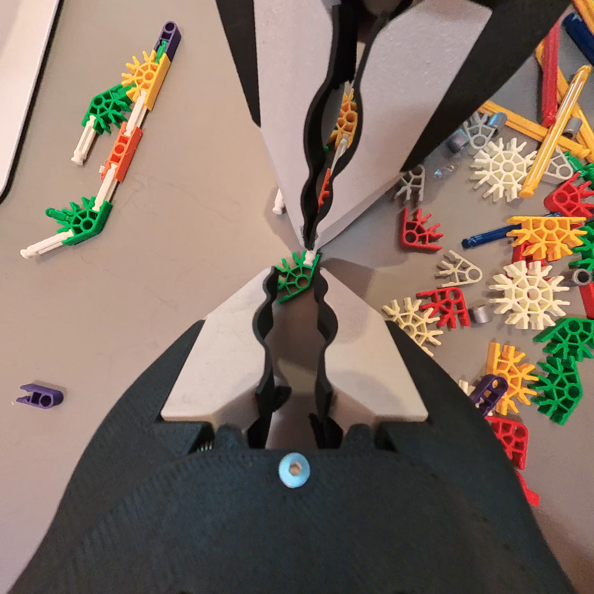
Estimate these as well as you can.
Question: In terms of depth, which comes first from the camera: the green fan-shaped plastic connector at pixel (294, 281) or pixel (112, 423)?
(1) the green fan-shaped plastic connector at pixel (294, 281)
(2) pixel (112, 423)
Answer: 2

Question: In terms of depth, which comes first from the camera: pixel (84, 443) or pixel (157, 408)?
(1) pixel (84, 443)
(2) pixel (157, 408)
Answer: 2

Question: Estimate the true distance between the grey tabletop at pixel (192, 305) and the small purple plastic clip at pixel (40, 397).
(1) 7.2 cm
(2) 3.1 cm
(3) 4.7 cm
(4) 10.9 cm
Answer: 4

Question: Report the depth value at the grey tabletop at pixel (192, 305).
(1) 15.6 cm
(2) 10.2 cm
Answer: 1

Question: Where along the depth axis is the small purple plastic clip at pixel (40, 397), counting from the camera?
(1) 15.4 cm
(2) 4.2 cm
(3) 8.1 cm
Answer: 1

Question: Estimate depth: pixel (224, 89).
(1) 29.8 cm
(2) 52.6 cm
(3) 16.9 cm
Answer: 3

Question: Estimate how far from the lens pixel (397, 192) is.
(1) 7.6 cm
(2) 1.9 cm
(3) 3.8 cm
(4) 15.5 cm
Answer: 4

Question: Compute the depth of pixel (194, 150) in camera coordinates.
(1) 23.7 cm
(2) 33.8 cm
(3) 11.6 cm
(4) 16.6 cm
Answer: 4

